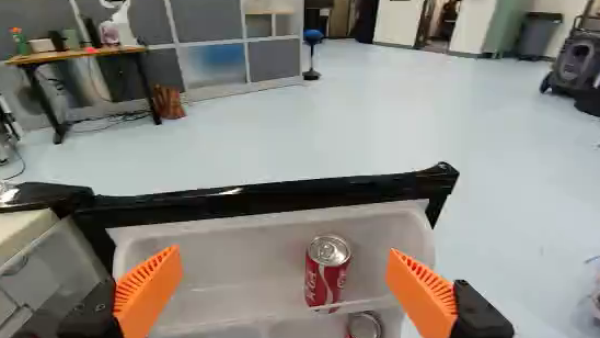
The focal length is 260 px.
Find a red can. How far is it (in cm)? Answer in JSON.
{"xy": [327, 257], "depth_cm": 32.5}
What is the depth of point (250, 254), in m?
0.35
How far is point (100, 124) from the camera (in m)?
2.76
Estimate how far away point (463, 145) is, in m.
2.21
